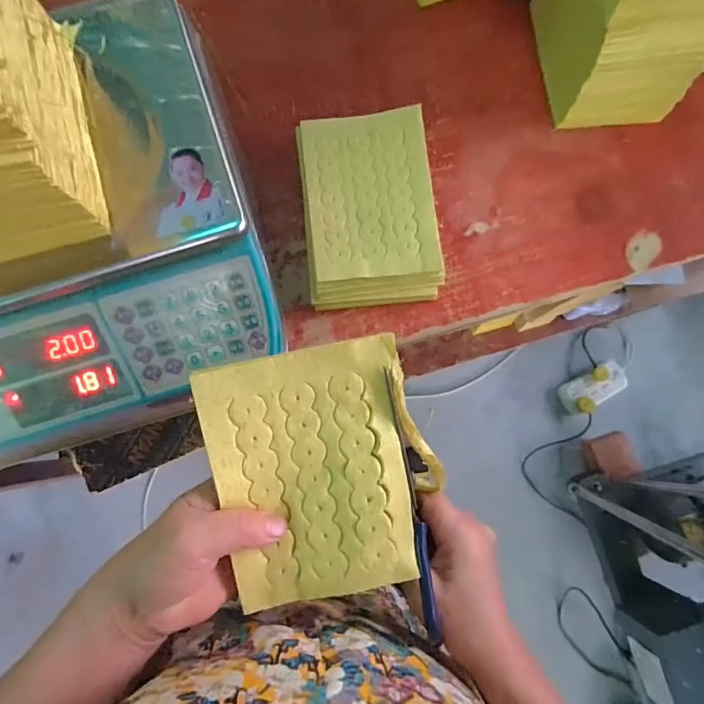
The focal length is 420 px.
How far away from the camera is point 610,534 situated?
0.98 metres

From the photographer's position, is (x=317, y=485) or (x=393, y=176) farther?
(x=393, y=176)

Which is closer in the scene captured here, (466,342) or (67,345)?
(67,345)

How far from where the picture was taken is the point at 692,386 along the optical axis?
49.55 inches

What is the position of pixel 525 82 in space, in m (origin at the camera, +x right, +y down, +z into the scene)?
(0.184, -0.286, 0.444)

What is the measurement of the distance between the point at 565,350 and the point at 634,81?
0.96 meters

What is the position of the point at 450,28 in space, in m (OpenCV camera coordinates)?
(0.108, -0.355, 0.459)

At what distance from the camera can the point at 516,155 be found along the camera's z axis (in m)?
0.43

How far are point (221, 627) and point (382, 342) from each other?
221 millimetres

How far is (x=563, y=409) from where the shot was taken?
124.2 centimetres

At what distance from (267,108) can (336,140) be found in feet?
0.34

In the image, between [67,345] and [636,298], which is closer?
[67,345]

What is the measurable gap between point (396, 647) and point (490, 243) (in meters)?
0.35

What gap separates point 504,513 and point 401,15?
1178 mm

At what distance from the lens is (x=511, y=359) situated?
1240 mm

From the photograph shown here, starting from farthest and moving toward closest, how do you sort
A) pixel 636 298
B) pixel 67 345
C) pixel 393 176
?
1. pixel 636 298
2. pixel 393 176
3. pixel 67 345

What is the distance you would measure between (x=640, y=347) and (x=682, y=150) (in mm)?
1069

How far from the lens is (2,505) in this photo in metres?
1.11

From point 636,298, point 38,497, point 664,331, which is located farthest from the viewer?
point 664,331

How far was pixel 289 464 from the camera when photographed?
0.879 ft

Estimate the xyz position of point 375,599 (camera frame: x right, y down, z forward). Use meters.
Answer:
(0.021, 0.227, 0.383)

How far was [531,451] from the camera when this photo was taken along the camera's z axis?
1.23m

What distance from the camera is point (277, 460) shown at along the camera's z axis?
26.7 centimetres
